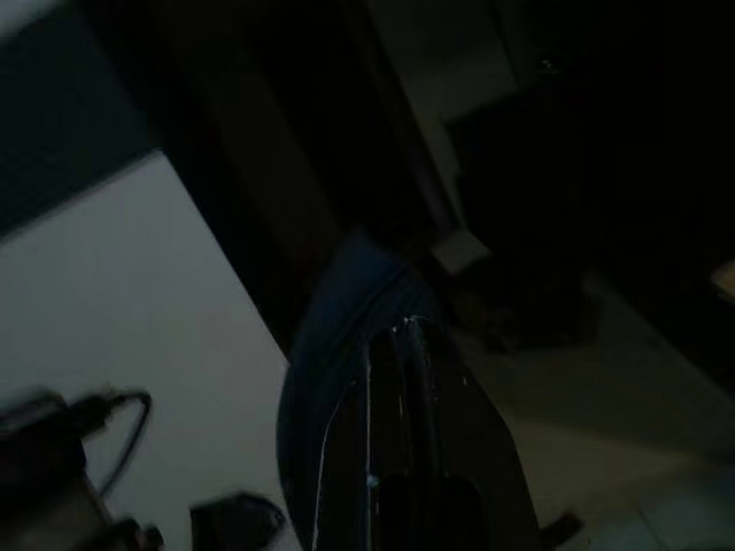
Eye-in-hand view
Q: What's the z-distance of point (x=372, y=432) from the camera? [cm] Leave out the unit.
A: 7.2
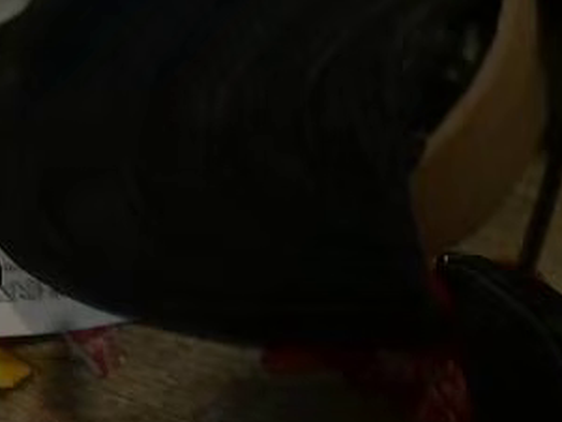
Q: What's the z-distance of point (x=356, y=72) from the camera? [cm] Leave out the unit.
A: 12.3
